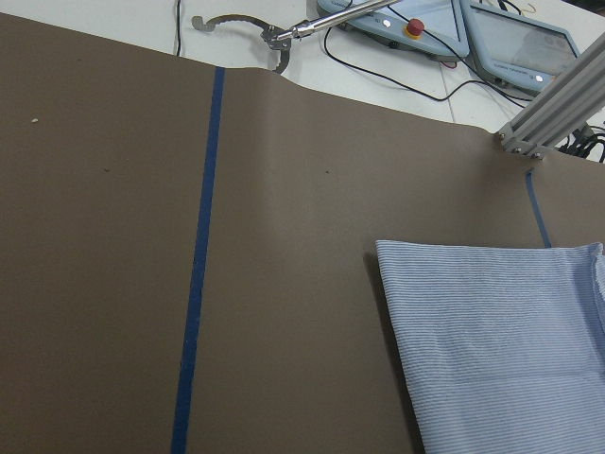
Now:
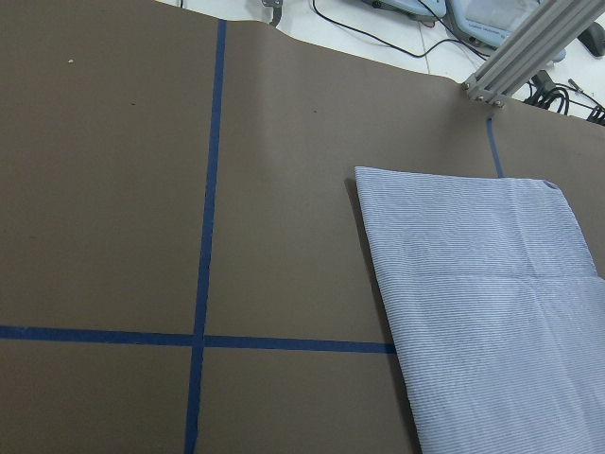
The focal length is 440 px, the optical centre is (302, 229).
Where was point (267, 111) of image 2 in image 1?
[271, 174]
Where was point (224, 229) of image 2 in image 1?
[213, 330]
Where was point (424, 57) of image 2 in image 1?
[447, 100]
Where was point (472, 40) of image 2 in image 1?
[498, 81]
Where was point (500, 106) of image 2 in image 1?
[540, 158]
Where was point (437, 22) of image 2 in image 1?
[459, 62]
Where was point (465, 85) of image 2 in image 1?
[499, 135]
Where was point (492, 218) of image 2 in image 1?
[542, 299]
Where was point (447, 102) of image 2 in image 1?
[479, 155]
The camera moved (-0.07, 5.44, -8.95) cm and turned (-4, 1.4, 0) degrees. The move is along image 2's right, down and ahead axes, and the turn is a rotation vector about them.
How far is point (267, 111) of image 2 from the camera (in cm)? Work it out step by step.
In image 1: (271, 174)
Lens distortion: small
Without the rotation = (271, 174) rotated by (4, -1.4, 0) degrees = (260, 142)
Parallax in y = 142 − 111 = 31 px
Pixels from centre = 142 − 229 = -87 px
Depth = (focal length × move down − pixels from centre × move ahead) / parallax = (440 × 5.44 − (-87) × (-8.95)) / 31 = (2393.6 − 778.65) / 31 = 1614.95 / 31 = 52.1 cm
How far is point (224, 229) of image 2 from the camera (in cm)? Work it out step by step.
In image 1: (213, 330)
Lens distortion: small
Without the rotation = (213, 330) rotated by (4, -1.4, 0) degrees = (203, 299)
Parallax in y = 299 − 229 = 70 px
Pixels from centre = 299 − 229 = 70 px
Depth = (focal length × move down − pixels from centre × move ahead) / parallax = (440 × 5.44 − 70 × (-8.95)) / 70 = (2393.6 − (-626.5)) / 70 = 3020.1 / 70 = 43.1 cm
